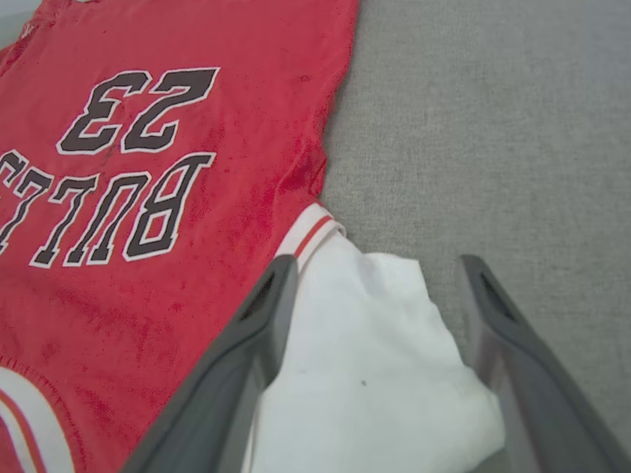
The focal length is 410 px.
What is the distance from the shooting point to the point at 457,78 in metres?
0.24

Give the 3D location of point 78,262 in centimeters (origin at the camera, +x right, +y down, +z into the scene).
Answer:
(-12.7, 1.4, 23.5)

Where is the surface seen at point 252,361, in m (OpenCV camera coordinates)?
(-0.012, 0.024, 0.081)

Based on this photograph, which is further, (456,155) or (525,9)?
(525,9)

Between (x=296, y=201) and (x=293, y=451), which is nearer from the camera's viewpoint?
(x=293, y=451)

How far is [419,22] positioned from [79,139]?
0.819ft

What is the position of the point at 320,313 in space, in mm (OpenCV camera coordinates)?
(3, 33, 174)

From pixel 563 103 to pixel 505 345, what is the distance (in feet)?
0.67

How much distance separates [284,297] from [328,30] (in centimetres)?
26.6

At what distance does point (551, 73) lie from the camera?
0.763ft

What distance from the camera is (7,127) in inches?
12.69

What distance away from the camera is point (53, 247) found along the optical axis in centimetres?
24.5

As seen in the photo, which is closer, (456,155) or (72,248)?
(456,155)

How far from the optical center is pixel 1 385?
0.682 ft

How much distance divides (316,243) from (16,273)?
177 mm

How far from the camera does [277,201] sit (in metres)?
0.21

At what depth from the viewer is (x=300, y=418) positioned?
0.527 ft

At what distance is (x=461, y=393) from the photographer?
0.15 meters

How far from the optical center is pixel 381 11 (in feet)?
1.00

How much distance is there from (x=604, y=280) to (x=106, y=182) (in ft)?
0.91

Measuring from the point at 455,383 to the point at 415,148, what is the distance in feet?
0.42

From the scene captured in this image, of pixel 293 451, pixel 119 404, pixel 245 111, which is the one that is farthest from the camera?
pixel 245 111

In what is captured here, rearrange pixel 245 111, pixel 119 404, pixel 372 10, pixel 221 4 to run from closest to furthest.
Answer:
pixel 119 404
pixel 245 111
pixel 372 10
pixel 221 4
